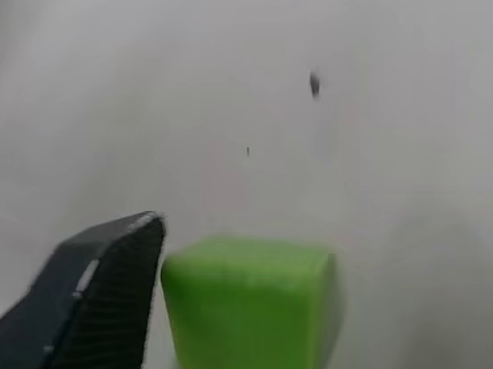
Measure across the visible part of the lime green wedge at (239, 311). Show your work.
Real size ~ 3.5 cm
Edge pixels: (165, 303), (340, 324)
Size in the image = sqrt((340 - 165)**2 + (324 - 303)**2) = 176 px
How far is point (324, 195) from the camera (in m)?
0.117
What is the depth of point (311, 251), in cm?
10.2
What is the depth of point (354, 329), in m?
0.104
